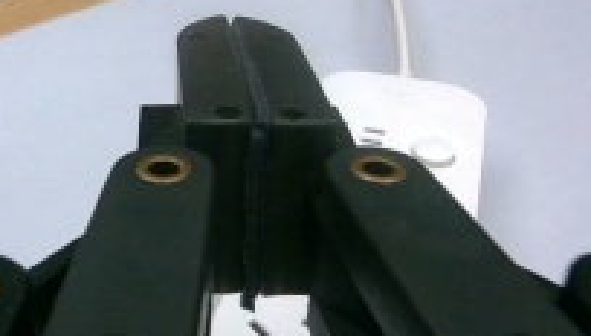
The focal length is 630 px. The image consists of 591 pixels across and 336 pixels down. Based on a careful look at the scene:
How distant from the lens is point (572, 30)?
0.369 m

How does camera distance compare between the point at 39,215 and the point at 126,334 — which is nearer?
the point at 126,334

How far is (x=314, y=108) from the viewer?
91 millimetres

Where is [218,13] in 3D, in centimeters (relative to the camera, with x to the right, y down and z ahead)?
(-4.8, -9.8, 38.9)

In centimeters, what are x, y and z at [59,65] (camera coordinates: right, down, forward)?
(-13.6, -5.9, 34.4)

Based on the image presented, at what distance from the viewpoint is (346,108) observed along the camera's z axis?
0.265 meters

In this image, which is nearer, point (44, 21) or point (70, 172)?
point (70, 172)

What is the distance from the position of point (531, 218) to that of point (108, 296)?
9.17 inches

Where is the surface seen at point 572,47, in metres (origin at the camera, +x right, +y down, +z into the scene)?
(0.144, -0.065, 0.356)

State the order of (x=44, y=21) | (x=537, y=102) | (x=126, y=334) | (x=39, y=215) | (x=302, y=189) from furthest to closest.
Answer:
(x=44, y=21)
(x=537, y=102)
(x=39, y=215)
(x=302, y=189)
(x=126, y=334)

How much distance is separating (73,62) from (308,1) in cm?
15.2

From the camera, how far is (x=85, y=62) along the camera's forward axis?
1.140ft

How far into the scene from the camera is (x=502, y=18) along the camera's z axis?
0.379m

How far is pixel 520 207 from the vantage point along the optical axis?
0.270 metres

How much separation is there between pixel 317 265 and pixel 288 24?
30.4 centimetres

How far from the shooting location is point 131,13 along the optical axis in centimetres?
39.0

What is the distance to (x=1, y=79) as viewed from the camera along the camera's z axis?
13.14 inches

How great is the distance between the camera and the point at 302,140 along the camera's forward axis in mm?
87

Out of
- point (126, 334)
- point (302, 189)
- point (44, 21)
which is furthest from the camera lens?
point (44, 21)

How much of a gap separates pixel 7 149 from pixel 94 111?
48 millimetres

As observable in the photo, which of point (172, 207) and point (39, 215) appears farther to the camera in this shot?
point (39, 215)

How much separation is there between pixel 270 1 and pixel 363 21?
62mm

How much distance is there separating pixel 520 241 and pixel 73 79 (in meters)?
0.232
